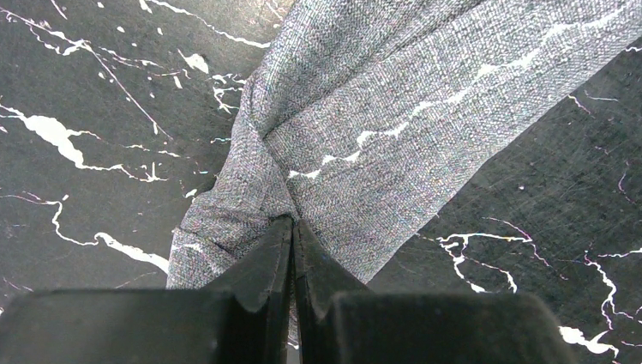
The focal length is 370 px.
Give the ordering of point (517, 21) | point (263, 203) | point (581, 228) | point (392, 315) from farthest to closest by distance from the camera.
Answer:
point (581, 228)
point (263, 203)
point (517, 21)
point (392, 315)

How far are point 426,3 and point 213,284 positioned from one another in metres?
0.109

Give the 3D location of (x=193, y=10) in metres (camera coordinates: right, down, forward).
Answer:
(-0.047, -0.063, 0.133)

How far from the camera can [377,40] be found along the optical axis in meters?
0.129

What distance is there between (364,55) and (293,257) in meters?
0.073

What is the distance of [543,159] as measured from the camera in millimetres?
158

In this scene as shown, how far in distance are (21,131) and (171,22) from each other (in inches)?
3.14

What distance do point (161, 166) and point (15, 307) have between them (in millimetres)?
129

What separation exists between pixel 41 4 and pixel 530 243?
8.74 inches

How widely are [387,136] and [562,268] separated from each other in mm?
112

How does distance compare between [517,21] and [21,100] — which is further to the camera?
[21,100]

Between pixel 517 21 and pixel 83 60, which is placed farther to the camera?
pixel 83 60

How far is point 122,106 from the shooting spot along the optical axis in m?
0.143

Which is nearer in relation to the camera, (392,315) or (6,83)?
(392,315)

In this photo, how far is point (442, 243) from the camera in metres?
0.169

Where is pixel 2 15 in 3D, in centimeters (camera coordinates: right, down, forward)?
(-12.0, -6.3, 13.0)

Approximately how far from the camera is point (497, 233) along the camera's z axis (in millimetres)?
169

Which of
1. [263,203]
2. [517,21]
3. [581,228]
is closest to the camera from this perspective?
[517,21]

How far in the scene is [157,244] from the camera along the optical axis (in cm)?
16.5

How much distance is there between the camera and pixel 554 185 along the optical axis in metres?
0.162

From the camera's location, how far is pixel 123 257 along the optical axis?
0.545 ft

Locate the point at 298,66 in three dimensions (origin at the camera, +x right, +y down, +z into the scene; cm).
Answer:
(-0.8, -3.9, 12.6)

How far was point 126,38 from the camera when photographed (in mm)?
135
